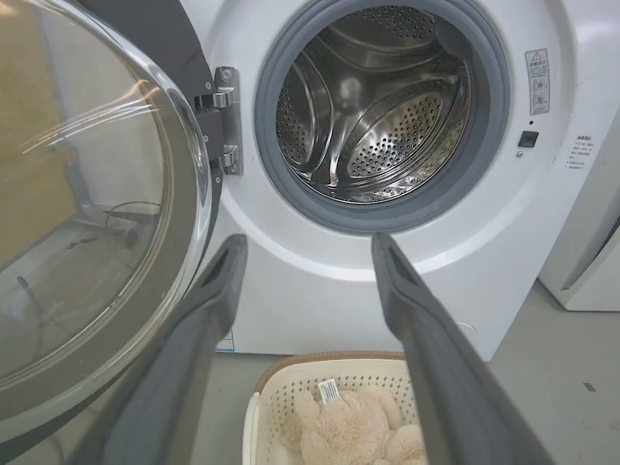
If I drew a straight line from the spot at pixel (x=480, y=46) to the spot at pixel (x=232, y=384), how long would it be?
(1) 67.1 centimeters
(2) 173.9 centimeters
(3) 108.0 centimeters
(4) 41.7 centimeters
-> 1
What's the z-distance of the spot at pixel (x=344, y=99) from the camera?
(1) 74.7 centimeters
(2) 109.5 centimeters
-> 1
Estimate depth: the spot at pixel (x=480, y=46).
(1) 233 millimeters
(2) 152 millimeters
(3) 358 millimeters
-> 3
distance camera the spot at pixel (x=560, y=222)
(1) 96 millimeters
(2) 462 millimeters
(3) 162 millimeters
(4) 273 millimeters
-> 2
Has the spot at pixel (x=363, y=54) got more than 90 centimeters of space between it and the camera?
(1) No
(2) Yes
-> 1
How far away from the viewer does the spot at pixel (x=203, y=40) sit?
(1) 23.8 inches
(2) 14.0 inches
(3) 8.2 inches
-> 2
